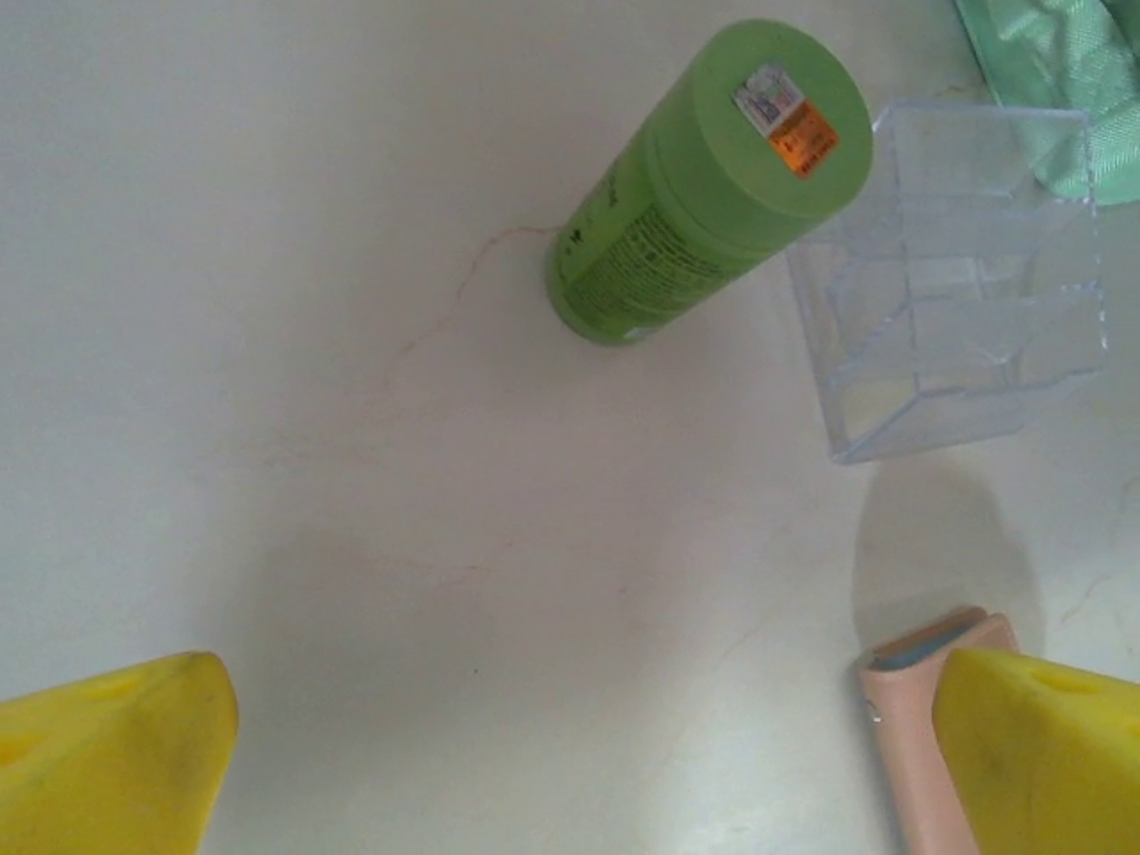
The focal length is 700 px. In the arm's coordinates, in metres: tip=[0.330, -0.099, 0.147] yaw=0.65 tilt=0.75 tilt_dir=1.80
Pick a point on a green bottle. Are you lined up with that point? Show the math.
Green bottle: pixel (754, 150)
Going straight down, the gripper lands at: (429, 633)
Offset right in the image ≈ 0.049 m
Offset up in the image ≈ 0.106 m
Image right, in the arm's axes = (cos(yaw), sin(yaw)) = (cos(0.65), sin(0.65)) = (0.796, 0.605)
Image up, in the arm's axes = (-sin(yaw), cos(yaw)) = (-0.605, 0.796)
Move = offset right · image right + offset up · image up = 0.049 · (0.796, 0.605) + 0.106 · (-0.605, 0.796) = (-0.025, 0.114) m
Target = tip + move = (0.330, -0.099) + (-0.025, 0.114) = (0.305, 0.015) m
Distance to move = √((-0.025)² + 0.114²) = 0.117 m
Lined up (within 0.02 m)? 0.117 ≥ 0.02, so no
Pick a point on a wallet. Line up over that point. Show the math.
Wallet: pixel (900, 675)
Going straight down, the gripper lands at: (429, 633)
Offset right in the image ≈ 0.166 m
Offset up in the image ≈ -0.019 m
Image right, in the arm's axes = (cos(yaw), sin(yaw)) = (cos(0.65), sin(0.65)) = (0.796, 0.605)
Image up, in the arm's axes = (-sin(yaw), cos(yaw)) = (-0.605, 0.796)
Move = offset right · image right + offset up · image up = 0.166 · (0.796, 0.605) + (-0.019) · (-0.605, 0.796) = (0.144, 0.085) m
Target = tip + move = (0.330, -0.099) + (0.144, 0.085) = (0.474, -0.014) m
Distance to move = √(0.144² + 0.085²) = 0.167 m
Already lined up (within 0.02 m)? 0.167 ≥ 0.02, so no
